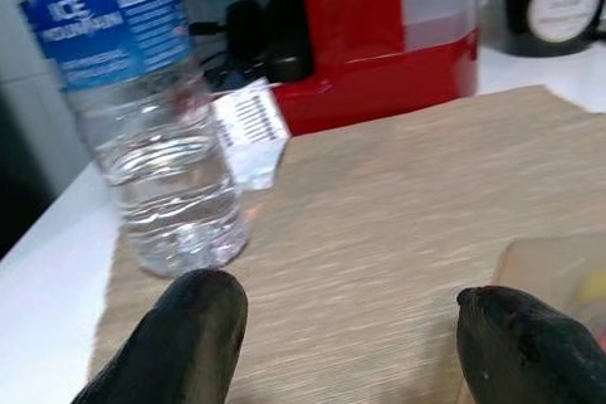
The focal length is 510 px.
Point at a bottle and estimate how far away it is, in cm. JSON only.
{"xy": [103, 14], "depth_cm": 18.5}
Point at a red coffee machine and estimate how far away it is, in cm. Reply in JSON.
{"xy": [391, 18], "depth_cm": 36.0}
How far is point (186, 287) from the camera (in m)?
0.086
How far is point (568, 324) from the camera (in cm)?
7.5
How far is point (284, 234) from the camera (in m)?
0.278
